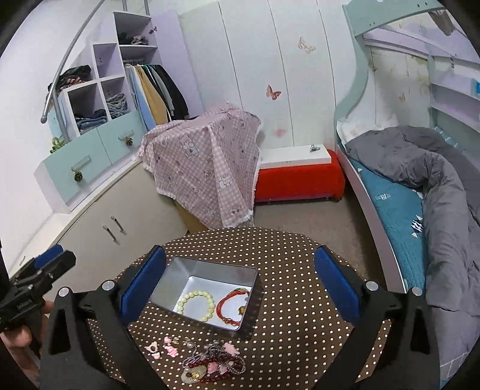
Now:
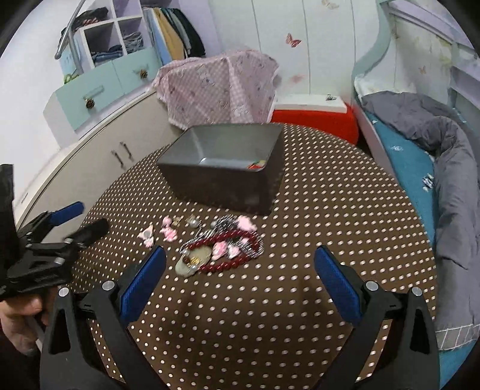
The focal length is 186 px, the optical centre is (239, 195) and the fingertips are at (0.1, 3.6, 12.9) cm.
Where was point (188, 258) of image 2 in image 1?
[190, 373]
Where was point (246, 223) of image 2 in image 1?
[231, 349]
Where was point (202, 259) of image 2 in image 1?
[200, 373]
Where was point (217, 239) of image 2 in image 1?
[209, 361]
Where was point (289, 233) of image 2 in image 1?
[265, 355]
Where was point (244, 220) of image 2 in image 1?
[229, 347]
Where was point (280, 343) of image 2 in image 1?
out of view
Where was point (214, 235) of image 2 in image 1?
[207, 359]
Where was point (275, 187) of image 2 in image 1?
[255, 314]
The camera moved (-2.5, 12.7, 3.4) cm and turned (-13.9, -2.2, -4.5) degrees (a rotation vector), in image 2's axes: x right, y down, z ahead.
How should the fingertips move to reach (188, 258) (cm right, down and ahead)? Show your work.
In image 1: (190, 373)
Lens distortion: too large to triangulate
Depth by eye: about 17.8 cm
Right of the camera: about -5.2 cm
Down from the camera: about 6.4 cm
From the fingertips = (right, down, depth) - fingertips = (-5.2, 6.4, 17.8) - (0.1, 3.6, 12.9) = (-5.3, 2.8, 4.9) cm
Between the fingers? no
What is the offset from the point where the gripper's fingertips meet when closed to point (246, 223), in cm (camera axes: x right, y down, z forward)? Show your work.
In image 1: (231, 349)
Lens distortion: too large to triangulate
Depth by eye: about 19.9 cm
Right of the camera = (x - centre x) * depth / focal length = (246 - 239) * 19.9 / 186 = 0.7 cm
Down from the camera = (y - centre y) * depth / focal length = (223 - 195) * 19.9 / 186 = 3.0 cm
From the fingertips = (right, down, depth) - fingertips = (0.7, 3.0, 19.9) - (0.1, 3.6, 12.9) = (0.6, -0.6, 7.0) cm
Between the fingers? no
